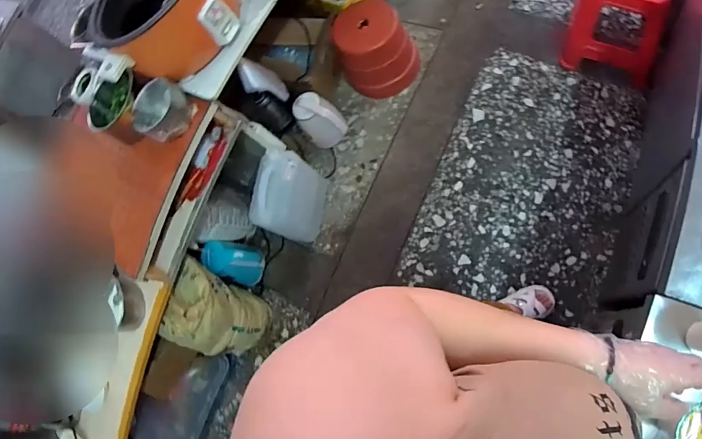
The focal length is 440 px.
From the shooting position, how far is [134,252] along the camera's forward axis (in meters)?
0.995

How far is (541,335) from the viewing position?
34.1 cm

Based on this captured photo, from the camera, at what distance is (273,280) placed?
1669 millimetres

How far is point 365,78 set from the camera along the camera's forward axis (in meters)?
1.595

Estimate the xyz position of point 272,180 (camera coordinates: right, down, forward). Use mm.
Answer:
(-243, -116, 1349)

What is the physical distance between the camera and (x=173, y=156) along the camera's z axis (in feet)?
3.293

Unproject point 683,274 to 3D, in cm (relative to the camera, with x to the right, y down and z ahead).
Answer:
(53.1, 10.3, 56.6)

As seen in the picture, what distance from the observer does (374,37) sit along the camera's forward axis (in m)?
1.457

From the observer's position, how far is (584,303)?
122.9 cm

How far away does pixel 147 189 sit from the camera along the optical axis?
3.268 ft

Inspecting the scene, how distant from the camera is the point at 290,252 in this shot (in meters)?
1.667
